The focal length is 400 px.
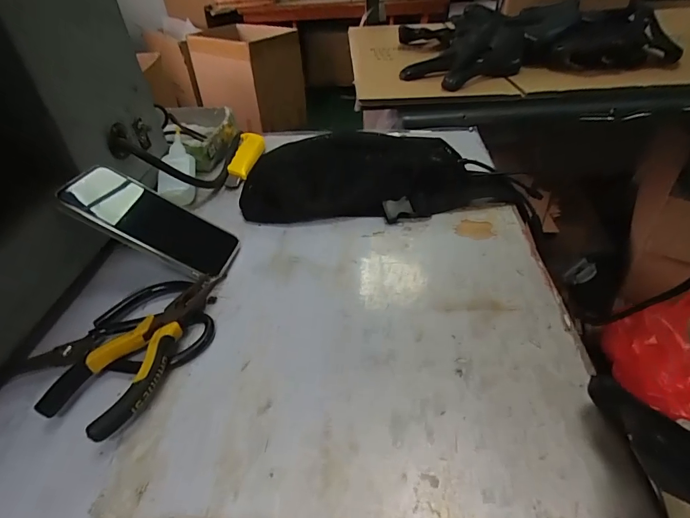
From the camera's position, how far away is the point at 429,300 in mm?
369

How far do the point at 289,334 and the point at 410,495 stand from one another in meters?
0.159

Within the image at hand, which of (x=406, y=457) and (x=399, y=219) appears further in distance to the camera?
(x=399, y=219)

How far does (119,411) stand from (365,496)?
0.176m

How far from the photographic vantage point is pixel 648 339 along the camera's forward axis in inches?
40.57

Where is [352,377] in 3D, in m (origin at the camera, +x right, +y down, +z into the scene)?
(0.006, 0.093, 0.312)

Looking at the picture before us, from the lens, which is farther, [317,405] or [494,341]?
[494,341]

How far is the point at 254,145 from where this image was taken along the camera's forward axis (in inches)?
24.74

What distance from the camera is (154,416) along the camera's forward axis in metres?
0.296

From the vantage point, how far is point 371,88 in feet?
3.509

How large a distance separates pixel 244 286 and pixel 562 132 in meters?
0.723

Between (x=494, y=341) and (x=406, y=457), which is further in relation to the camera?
(x=494, y=341)

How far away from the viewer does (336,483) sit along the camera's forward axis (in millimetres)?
251

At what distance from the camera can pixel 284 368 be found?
0.319m

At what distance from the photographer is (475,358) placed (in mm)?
317

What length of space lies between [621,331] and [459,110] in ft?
2.712

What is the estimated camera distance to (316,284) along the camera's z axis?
395 millimetres

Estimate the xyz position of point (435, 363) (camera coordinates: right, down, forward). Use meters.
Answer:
(0.072, 0.083, 0.316)

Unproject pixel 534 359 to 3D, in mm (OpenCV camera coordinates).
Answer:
(149, 79, 312)

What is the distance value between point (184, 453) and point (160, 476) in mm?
19

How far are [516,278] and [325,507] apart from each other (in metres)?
0.266

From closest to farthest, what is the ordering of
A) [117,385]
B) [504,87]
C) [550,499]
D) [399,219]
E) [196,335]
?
[550,499]
[117,385]
[196,335]
[399,219]
[504,87]

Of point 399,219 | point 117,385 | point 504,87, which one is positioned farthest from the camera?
point 504,87
